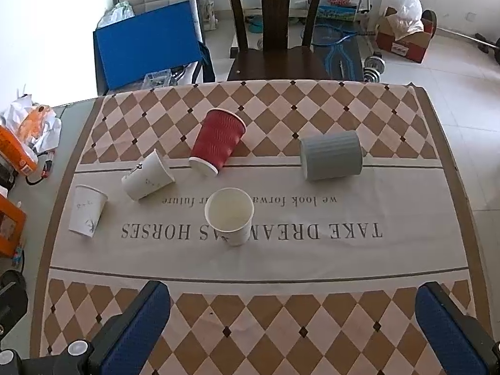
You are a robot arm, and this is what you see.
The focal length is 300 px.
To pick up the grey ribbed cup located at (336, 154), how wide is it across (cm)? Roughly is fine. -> About 8 cm.
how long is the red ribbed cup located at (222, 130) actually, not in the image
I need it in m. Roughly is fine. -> close to 0.12 m
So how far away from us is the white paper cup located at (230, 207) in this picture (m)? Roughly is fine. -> Estimated at 0.45 m.
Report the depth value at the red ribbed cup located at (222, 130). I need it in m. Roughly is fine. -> Estimated at 0.54 m.
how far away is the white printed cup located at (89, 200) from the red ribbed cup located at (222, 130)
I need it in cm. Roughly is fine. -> About 29 cm apart.
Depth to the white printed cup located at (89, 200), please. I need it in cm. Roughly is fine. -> Its depth is about 48 cm.
